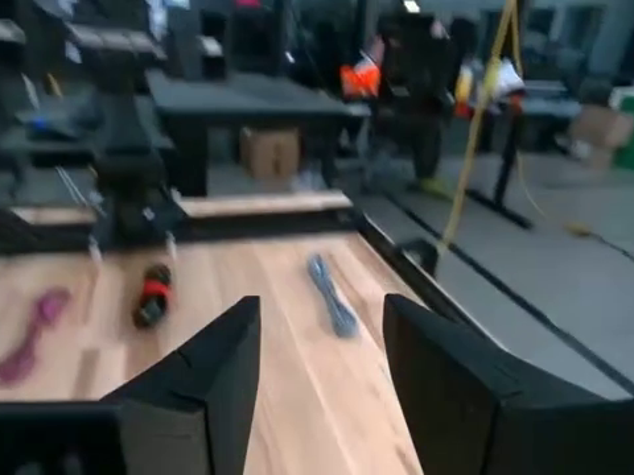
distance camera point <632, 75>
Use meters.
Approximately 4.409 meters.
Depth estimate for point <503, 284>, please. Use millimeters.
Approximately 2267 millimeters.
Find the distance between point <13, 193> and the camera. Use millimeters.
Approximately 2585 millimeters.
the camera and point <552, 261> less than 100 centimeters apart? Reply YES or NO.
NO.
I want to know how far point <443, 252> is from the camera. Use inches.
Approximately 99.6 inches.
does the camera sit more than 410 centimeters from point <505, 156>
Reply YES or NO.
NO.
